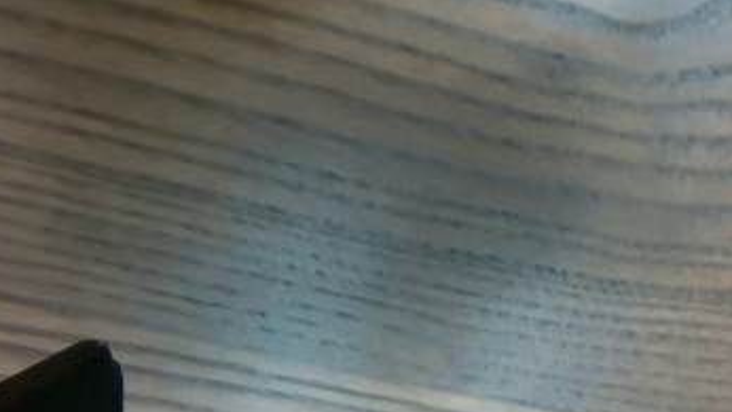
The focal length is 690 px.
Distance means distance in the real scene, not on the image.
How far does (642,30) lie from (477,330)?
0.079 meters

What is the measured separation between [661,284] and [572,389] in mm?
36

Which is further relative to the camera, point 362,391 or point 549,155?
point 362,391

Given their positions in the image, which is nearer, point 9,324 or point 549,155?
point 549,155

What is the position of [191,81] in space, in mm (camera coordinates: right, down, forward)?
(-35, -26, 143)

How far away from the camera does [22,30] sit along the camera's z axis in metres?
0.142

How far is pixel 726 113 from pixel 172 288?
0.129 metres

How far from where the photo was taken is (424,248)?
0.156 m

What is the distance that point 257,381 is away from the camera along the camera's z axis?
0.582ft

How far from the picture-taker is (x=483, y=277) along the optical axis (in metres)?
0.158

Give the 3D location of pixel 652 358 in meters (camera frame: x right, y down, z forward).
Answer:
(0.071, 0.038, 0.165)

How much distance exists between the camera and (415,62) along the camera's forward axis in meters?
0.137

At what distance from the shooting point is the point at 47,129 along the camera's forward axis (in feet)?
0.495

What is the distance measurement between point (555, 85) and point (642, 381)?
8.2cm

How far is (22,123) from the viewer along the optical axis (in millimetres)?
151

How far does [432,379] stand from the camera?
173 mm

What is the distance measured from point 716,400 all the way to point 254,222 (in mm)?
123

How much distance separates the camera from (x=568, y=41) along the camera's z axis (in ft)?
0.432

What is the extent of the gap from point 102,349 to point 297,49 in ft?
0.220

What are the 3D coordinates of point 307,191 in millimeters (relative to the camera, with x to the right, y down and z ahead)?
(-12, -3, 153)

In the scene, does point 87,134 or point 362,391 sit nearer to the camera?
point 87,134
